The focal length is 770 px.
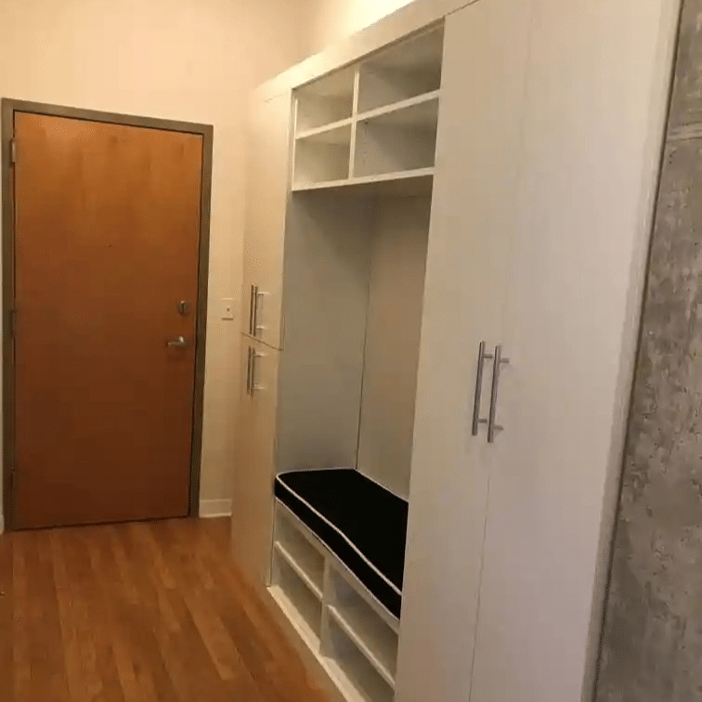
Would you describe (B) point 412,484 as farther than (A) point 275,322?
No

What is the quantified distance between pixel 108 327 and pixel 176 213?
69 centimetres

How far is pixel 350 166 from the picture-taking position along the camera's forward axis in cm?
271

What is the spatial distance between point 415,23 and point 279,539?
216 cm

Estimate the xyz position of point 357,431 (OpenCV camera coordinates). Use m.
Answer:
(0.03, 0.36, 3.47)

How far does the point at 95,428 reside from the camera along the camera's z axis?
13.4 feet

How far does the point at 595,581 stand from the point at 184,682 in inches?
70.0

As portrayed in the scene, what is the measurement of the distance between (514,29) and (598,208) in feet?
1.73

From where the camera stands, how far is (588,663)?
5.30 feet

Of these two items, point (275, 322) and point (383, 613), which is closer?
point (383, 613)

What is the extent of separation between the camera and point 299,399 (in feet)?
10.9

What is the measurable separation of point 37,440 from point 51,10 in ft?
6.91

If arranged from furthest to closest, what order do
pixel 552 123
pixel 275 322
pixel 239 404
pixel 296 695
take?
pixel 239 404, pixel 275 322, pixel 296 695, pixel 552 123

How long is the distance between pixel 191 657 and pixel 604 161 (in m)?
2.36

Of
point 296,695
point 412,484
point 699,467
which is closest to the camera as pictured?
point 699,467

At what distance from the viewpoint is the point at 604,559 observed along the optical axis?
1.59 meters

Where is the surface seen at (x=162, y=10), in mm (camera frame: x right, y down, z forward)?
(-941, -1703, 3879)

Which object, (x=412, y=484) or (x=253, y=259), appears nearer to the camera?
(x=412, y=484)

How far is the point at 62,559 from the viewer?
372cm

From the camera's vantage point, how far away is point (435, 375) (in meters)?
2.12

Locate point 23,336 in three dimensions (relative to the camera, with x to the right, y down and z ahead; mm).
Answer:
(-1635, -72, 3871)

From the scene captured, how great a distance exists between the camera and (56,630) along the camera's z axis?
3.08 metres

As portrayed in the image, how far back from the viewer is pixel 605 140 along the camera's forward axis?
1542 mm
